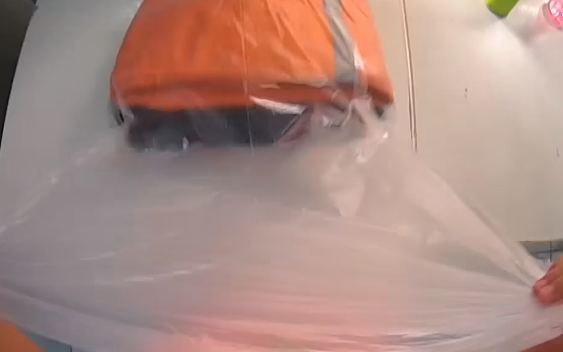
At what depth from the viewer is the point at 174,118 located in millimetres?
412

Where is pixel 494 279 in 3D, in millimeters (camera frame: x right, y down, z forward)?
(156, 77, 236)

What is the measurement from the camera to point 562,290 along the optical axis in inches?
7.68

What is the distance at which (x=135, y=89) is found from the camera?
1.351 ft

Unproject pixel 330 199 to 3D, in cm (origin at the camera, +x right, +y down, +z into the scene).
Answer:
(4.1, 2.0, 31.2)

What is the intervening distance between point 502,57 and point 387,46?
259 millimetres

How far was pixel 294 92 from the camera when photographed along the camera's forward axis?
39.5 centimetres

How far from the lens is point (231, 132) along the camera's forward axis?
0.399 metres

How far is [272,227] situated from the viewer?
276mm

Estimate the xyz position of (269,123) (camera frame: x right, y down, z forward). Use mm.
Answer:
(-12, -54, 388)

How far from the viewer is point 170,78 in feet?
1.309

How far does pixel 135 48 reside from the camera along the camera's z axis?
426 mm

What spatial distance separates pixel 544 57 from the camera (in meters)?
0.645
